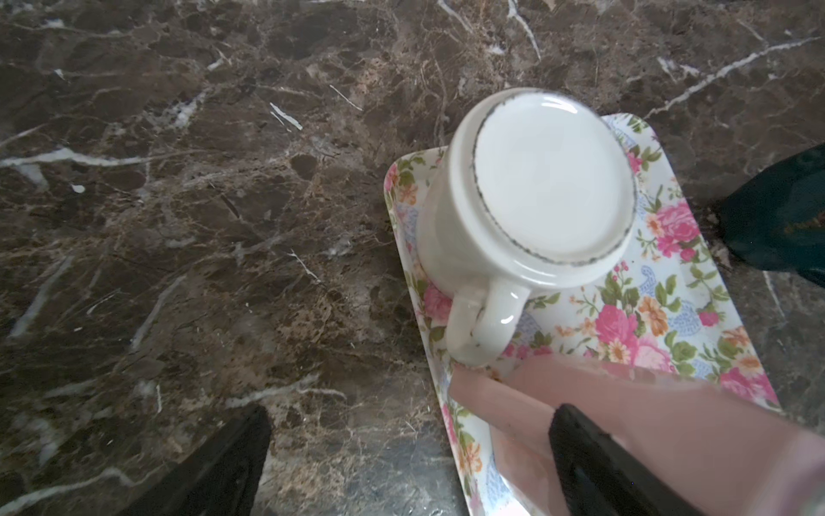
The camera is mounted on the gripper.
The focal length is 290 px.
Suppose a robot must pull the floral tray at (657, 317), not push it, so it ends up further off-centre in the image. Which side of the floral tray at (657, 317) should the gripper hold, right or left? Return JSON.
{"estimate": "right"}
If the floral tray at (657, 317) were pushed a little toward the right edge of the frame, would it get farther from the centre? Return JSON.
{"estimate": "yes"}
